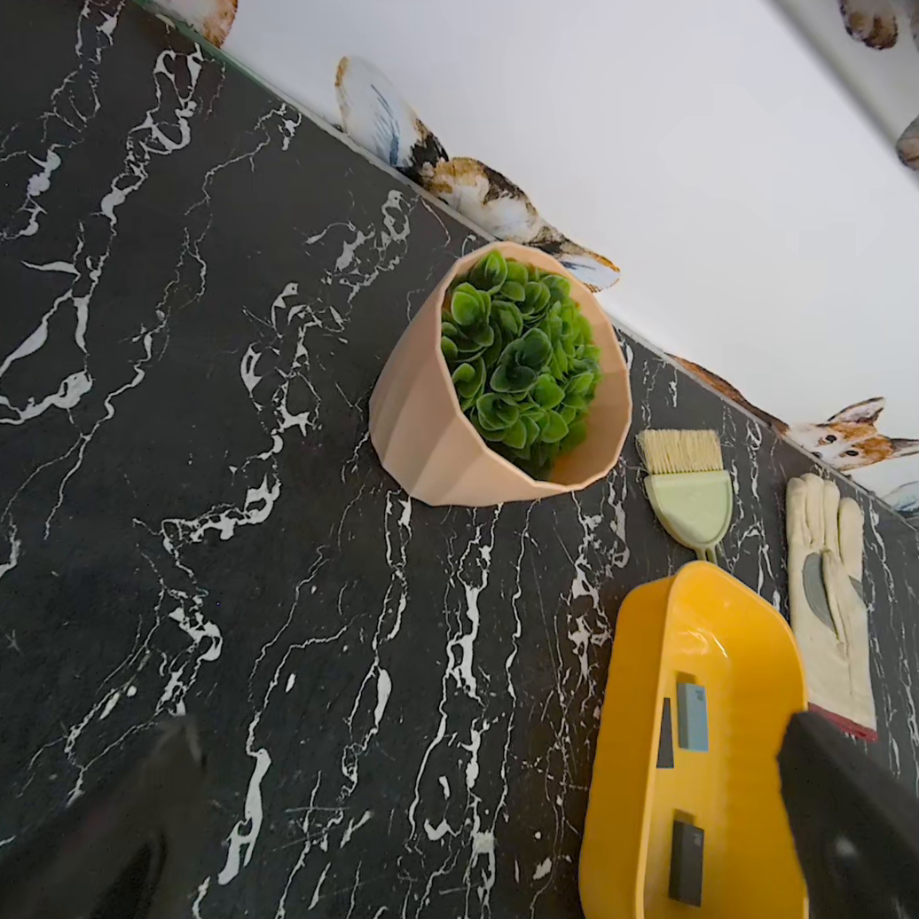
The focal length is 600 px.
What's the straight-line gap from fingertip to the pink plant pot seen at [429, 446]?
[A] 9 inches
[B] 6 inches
[A]
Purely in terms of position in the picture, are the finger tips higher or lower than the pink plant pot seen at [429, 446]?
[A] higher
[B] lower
[B]
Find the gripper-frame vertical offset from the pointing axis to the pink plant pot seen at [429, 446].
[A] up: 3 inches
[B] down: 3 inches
[B]
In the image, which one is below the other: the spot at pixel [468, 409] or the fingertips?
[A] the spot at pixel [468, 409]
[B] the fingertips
[B]
